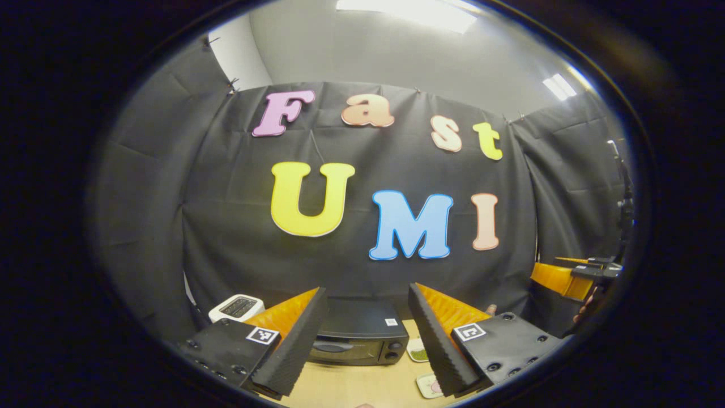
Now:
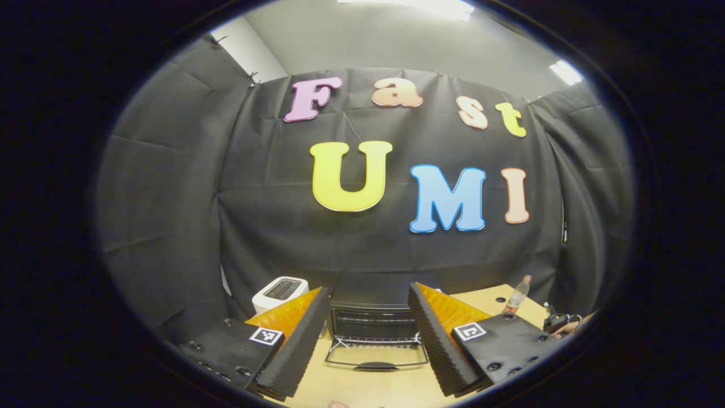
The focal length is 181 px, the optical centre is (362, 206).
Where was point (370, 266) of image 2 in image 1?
[327, 291]
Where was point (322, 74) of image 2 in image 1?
[297, 86]
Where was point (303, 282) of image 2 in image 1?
[259, 302]
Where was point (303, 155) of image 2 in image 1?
[265, 174]
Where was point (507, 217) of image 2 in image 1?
[474, 244]
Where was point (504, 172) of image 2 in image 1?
[474, 198]
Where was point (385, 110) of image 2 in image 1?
[353, 130]
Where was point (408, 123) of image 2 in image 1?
[375, 144]
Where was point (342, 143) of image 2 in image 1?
[305, 163]
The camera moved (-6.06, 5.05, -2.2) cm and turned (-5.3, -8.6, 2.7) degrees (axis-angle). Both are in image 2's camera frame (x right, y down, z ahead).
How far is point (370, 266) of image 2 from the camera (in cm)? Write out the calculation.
In image 1: (327, 291)
Lens distortion: too large to triangulate
Estimated depth ≈ 74.5 cm
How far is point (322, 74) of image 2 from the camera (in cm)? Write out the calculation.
In image 1: (297, 86)
Lens distortion: too large to triangulate
Estimated depth ≈ 80.4 cm
